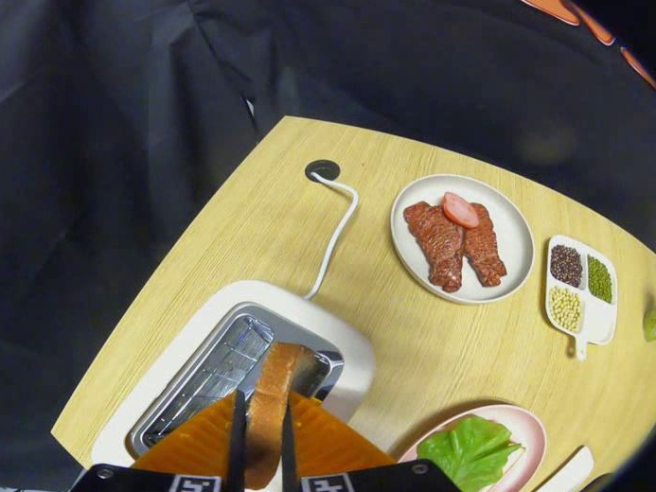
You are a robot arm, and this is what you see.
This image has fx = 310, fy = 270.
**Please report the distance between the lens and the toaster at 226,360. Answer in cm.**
18.9 centimetres

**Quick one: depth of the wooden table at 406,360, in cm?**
32.2 centimetres

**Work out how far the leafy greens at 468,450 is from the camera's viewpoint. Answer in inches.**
9.0 inches

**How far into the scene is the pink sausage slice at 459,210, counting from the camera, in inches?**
15.5 inches

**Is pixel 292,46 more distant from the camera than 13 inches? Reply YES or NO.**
YES

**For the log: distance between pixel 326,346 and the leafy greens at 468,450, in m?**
0.236 metres

